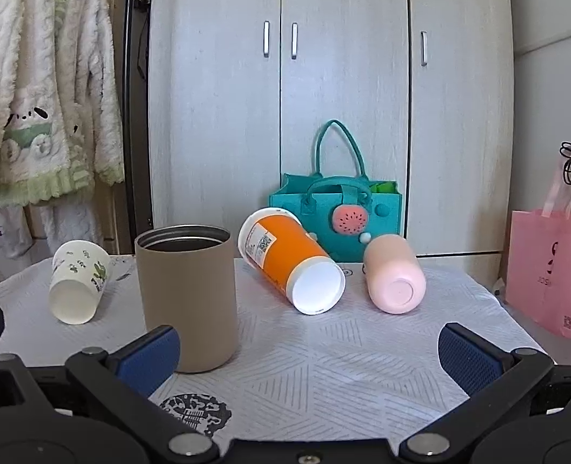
range the spot at pixel x=358, y=371 to the orange cup at x=289, y=259 (cm): 14.2
range the table at x=357, y=363 to the wardrobe at x=330, y=50 (cm): 88.8
range the pink cup at x=393, y=272 to the tan tumbler at x=187, y=297 (cm): 20.7
